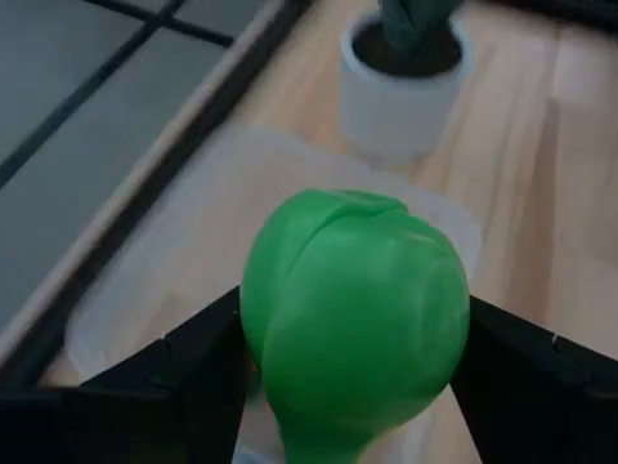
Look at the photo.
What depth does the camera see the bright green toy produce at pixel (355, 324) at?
About 0.068 m.

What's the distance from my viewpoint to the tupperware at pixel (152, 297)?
About 0.272 m.

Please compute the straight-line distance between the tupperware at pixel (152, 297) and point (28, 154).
About 1.587 m.

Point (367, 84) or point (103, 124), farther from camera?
Point (103, 124).

